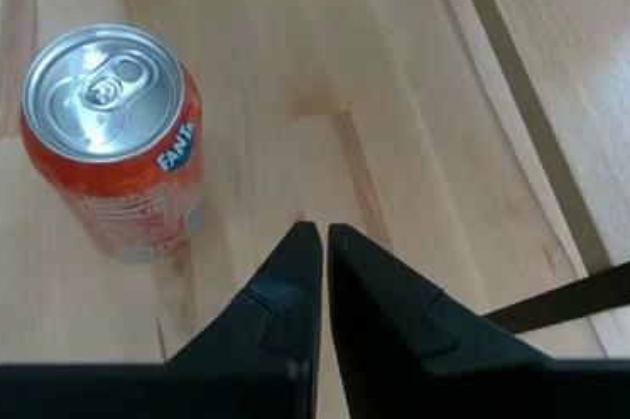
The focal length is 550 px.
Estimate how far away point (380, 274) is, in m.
0.08
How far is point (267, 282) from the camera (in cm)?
7.8
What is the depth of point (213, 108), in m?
0.33
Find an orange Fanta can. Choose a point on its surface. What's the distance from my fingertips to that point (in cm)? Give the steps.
Where the fingertips would meet: pixel (336, 251), depth ≈ 10.9 cm
Orange Fanta can: pixel (112, 136), depth ≈ 18.3 cm
Forward = object depth - fingertip depth = 18.3 - 10.9 = 7.4 cm
Right of the fingertips ≈ -6.8 cm
Down from the fingertips ≈ -2.6 cm
Total distance = √(forward² + right² + down²) = √(7.4² + (-6.8)² + (-2.6)²) = 10.4 cm
